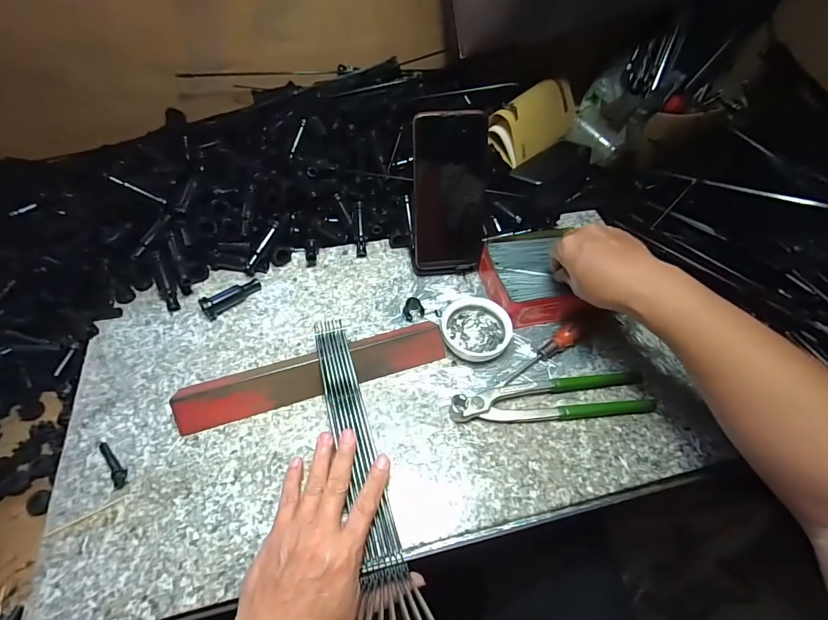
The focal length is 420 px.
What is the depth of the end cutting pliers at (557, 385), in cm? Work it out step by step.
Edges: (452, 419), (652, 399)
Actual span across the view ~ 19.5 cm
Span in the image = sqrt((652 - 452)**2 + (419 - 399)**2) = 201 px
Distance = focal length * actual span / span in the image = 420 * 19.5 / 201 = 40.7 cm
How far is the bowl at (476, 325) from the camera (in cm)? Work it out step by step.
Edges: (440, 329), (513, 329)
Actual span across the view ~ 7.8 cm
Span in the image = 513 - 440 = 73 px
Distance = focal length * actual span / span in the image = 420 * 7.8 / 73 = 44.9 cm
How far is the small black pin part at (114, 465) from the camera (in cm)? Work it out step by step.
Edges: (102, 441), (121, 489)
Actual span across the view ~ 4.4 cm
Span in the image = sqrt((121 - 102)**2 + (489 - 441)**2) = 52 px
Distance = focal length * actual span / span in the image = 420 * 4.4 / 52 = 35.5 cm
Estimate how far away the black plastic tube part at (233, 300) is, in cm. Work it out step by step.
Edges: (201, 309), (261, 286)
Actual span across the view ~ 7.2 cm
Span in the image = sqrt((261 - 201)**2 + (309 - 286)**2) = 64 px
Distance = focal length * actual span / span in the image = 420 * 7.2 / 64 = 47.2 cm
